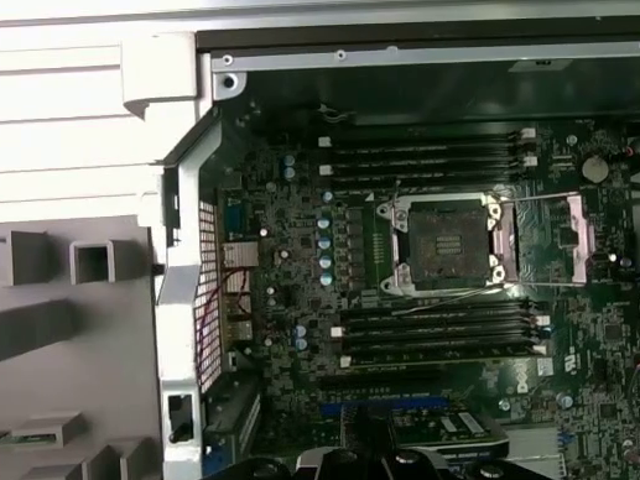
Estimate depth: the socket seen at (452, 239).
Approx. 36.0 cm
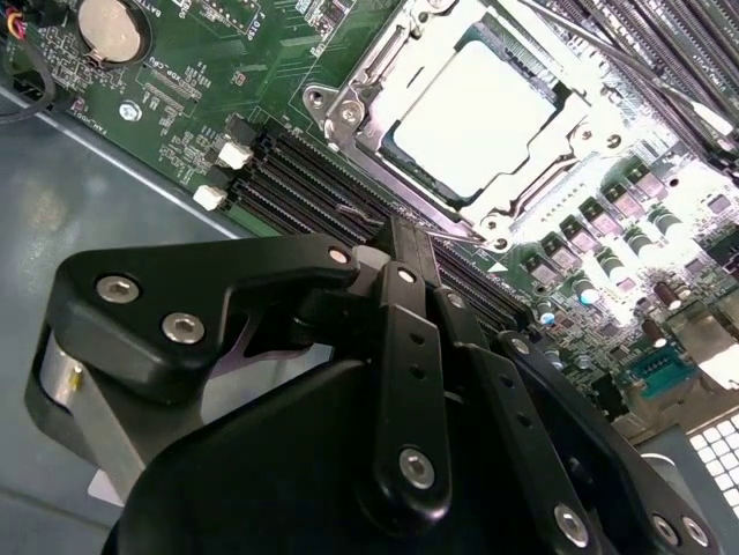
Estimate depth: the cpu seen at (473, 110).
Approx. 15.6 cm
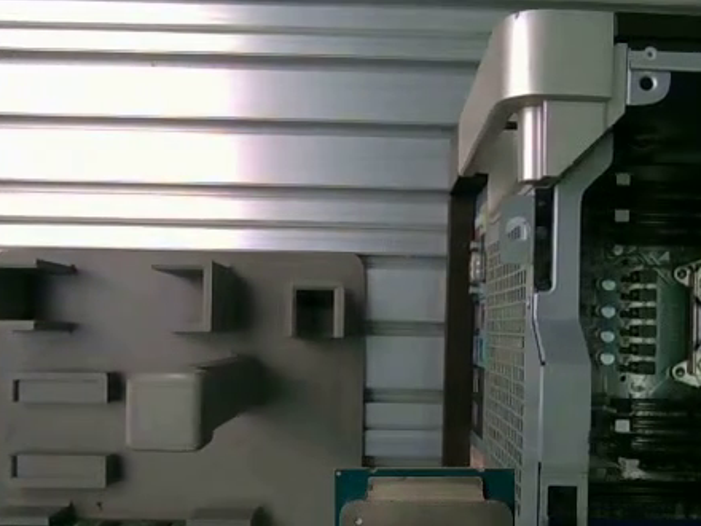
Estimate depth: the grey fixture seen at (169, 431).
Approx. 22.9 cm
